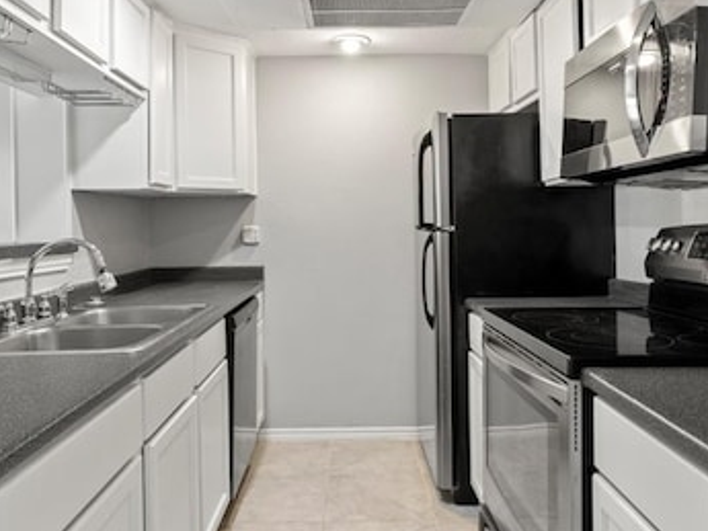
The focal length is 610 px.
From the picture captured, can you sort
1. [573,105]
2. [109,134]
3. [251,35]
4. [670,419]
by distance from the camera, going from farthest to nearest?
1. [251,35]
2. [109,134]
3. [573,105]
4. [670,419]

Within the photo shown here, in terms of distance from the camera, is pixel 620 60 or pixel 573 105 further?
pixel 573 105

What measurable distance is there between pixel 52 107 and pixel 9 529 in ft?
6.32

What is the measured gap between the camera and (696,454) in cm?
91

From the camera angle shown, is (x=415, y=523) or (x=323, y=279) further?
(x=323, y=279)

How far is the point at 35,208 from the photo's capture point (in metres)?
2.35

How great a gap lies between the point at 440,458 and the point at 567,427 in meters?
1.43

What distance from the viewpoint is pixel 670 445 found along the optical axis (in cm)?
101

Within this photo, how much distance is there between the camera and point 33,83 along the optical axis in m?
2.17

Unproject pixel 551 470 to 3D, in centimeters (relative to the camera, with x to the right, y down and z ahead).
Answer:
(48, 49, 153)

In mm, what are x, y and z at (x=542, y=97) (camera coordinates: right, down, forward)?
(792, -710, 2506)

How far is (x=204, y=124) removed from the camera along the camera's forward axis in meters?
2.96

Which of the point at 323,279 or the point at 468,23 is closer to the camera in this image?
the point at 468,23

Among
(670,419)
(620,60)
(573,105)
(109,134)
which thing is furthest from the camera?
(109,134)

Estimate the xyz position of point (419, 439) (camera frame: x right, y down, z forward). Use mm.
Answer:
(357, 936, 3413)

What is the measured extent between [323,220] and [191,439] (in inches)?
69.5

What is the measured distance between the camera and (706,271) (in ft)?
5.68

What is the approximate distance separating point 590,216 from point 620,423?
156 centimetres

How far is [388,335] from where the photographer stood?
140 inches

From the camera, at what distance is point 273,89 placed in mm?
3447

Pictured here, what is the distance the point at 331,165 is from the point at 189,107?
0.90m

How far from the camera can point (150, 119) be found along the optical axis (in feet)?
8.55

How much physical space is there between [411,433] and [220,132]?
199 cm
